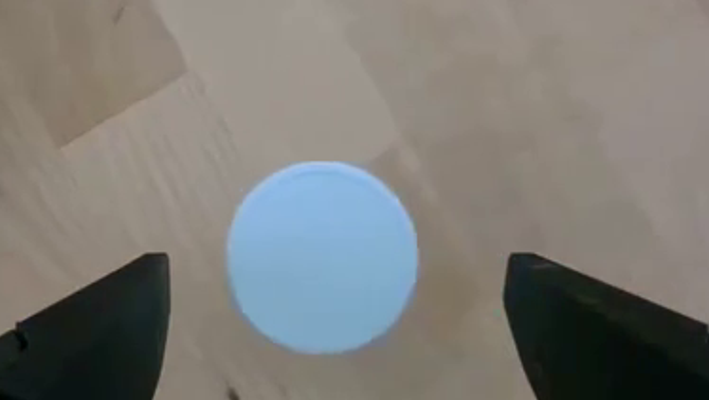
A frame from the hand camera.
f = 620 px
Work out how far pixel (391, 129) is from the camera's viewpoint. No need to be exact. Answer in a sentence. In this image, the depth of pixel (391, 129) is roughly 7 in.
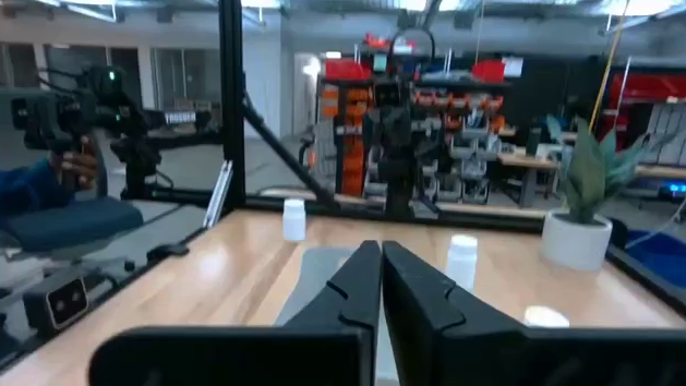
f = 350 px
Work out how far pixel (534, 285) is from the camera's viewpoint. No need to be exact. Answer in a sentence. In this image, the depth of pixel (534, 285) is roughly 20 in.
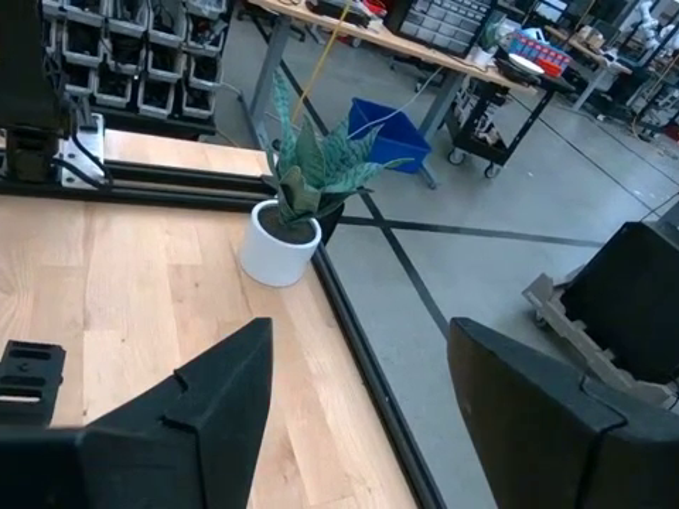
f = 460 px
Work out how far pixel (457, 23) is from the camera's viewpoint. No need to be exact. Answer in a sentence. In this image, the depth of pixel (457, 23) is roughly 96 in.
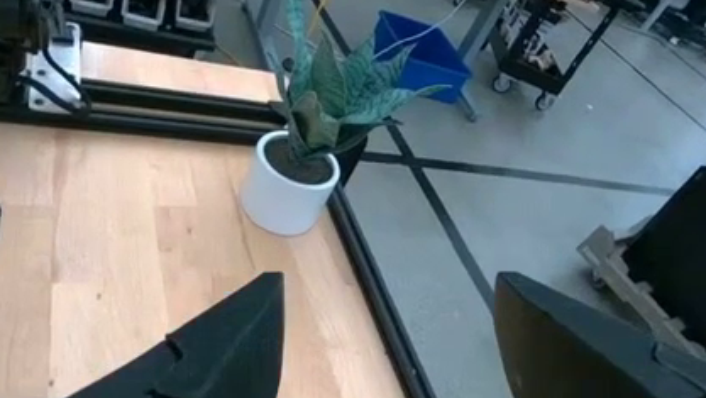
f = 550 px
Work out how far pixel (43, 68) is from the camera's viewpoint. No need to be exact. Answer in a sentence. In this image, the depth of pixel (43, 68) is roughly 23 in.
